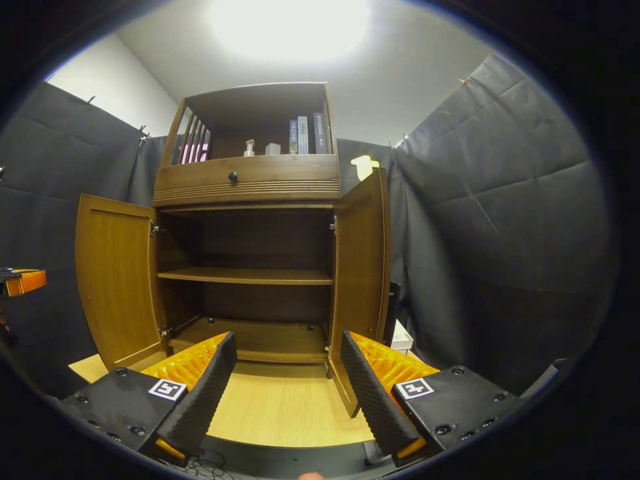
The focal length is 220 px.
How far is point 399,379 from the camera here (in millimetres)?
81

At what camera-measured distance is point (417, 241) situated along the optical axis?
116.3 cm

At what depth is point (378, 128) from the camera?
4.784 feet

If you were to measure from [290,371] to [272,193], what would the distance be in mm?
654

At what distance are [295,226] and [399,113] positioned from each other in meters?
1.48

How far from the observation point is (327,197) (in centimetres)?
55.6

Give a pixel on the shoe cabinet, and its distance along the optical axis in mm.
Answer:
(247,180), 541 mm

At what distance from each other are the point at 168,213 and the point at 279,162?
41.2 centimetres

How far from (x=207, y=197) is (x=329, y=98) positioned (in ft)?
1.95

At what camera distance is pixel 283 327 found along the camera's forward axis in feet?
2.69

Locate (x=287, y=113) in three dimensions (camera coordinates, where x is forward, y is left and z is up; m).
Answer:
(0.809, 0.125, 0.651)

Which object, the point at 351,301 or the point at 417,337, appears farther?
the point at 417,337

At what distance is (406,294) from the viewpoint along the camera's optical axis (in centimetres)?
120.4

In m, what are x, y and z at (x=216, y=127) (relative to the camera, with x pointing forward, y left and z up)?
(0.840, 0.490, 0.645)

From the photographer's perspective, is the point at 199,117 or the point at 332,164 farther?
the point at 199,117

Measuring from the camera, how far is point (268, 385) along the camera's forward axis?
19.78 inches

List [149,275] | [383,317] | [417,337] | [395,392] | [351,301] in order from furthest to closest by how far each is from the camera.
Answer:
1. [417,337]
2. [149,275]
3. [351,301]
4. [383,317]
5. [395,392]

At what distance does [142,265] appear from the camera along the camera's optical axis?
466mm
